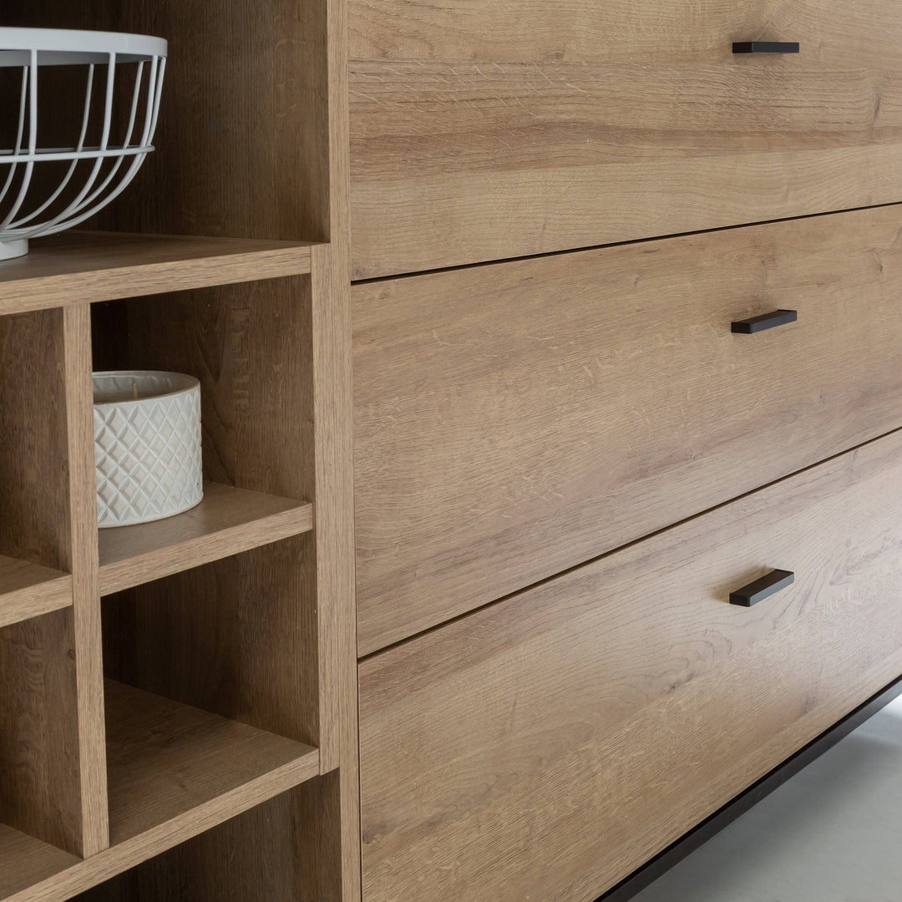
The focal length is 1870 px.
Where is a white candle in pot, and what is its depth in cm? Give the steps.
Position in the image: (146, 446)
Edge pixels: (144, 521), (148, 370)
Span in the image = sqrt((148 - 144)^2 + (521 - 370)^2) = 151 px
Actual span: about 9.0 cm
Distance from the camera = focal length * actual span / span in the image = 1870 * 9.0 / 151 = 111.5 cm
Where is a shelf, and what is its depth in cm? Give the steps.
Position in the image: (198, 534)
Edge pixels: (100, 565), (309, 504)
Span in the image = sqrt((309 - 100)^2 + (565 - 504)^2) = 218 px
Actual span: about 12.8 cm
Distance from the camera = focal length * actual span / span in the image = 1870 * 12.8 / 218 = 109.8 cm
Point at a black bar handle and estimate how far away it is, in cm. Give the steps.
Position in the image: (763, 322)
Edge pixels: (730, 329), (798, 314)
Span in the image = sqrt((798 - 730)^2 + (329 - 314)^2) = 70 px
Actual span: about 5.6 cm
Distance from the camera = focal length * actual span / span in the image = 1870 * 5.6 / 70 = 149.6 cm
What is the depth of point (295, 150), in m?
1.12
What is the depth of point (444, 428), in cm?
122.4
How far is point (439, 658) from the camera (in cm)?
125.6
